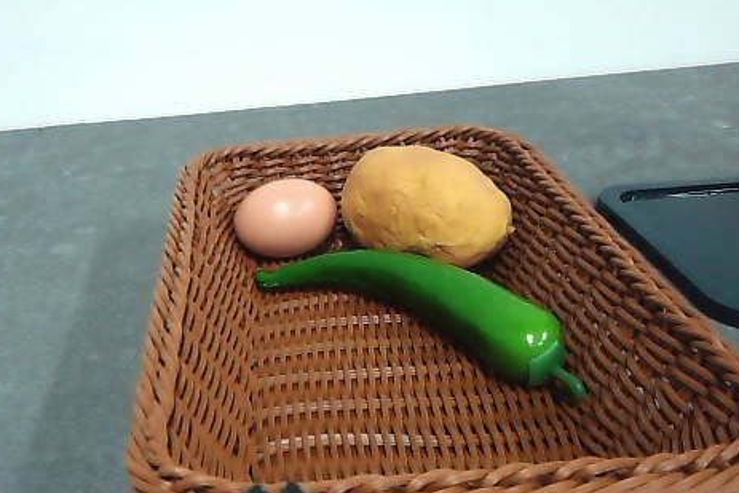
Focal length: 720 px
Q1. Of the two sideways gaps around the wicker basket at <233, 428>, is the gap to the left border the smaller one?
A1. yes

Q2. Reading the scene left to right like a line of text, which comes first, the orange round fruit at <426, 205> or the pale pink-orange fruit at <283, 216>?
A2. the pale pink-orange fruit

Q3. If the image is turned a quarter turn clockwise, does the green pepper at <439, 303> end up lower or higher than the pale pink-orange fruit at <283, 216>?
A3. lower

